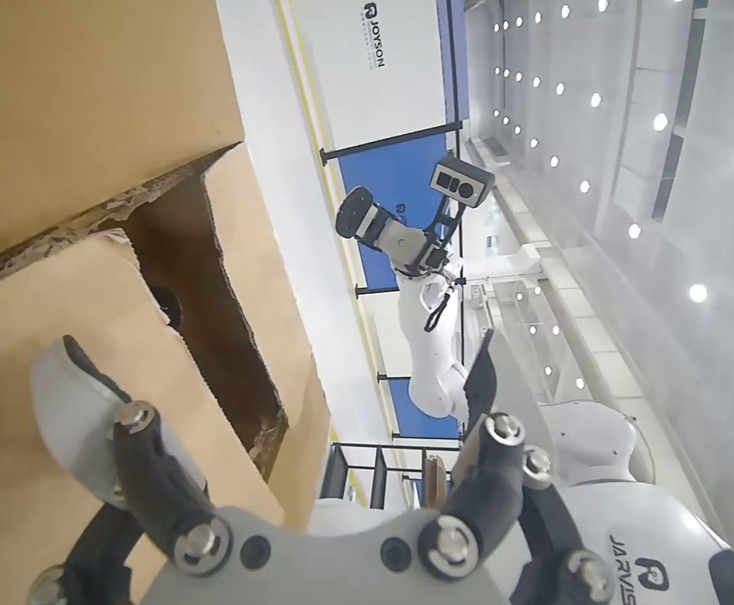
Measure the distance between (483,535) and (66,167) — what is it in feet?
0.571

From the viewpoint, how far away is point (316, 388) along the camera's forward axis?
39.2cm

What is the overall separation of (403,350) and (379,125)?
7.908 feet

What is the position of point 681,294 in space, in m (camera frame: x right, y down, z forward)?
(4.192, -0.109, 4.601)

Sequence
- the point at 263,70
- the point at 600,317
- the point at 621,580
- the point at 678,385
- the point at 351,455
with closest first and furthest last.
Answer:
the point at 621,580
the point at 263,70
the point at 351,455
the point at 678,385
the point at 600,317

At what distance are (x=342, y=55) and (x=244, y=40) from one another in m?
0.833

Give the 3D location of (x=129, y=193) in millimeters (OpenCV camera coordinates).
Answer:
(-117, -55, 150)

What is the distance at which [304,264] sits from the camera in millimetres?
2433

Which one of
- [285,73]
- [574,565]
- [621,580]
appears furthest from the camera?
[285,73]

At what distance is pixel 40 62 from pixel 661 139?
6.256 meters

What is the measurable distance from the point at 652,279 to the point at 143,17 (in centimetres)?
645.0

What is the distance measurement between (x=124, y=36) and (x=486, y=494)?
217 mm

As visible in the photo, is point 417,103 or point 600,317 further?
point 600,317

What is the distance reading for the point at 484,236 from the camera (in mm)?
6294

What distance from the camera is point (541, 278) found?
20.636 feet

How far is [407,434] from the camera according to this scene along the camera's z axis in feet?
14.012

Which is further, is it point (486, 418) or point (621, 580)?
point (621, 580)

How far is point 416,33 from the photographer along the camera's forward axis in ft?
7.446

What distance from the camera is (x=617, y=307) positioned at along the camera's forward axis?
210.68 inches

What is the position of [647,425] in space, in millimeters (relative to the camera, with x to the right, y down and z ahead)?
(3800, 1655, 4554)

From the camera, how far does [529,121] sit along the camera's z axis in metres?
6.389

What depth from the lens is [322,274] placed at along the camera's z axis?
9.180 feet

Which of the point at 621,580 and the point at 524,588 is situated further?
the point at 621,580
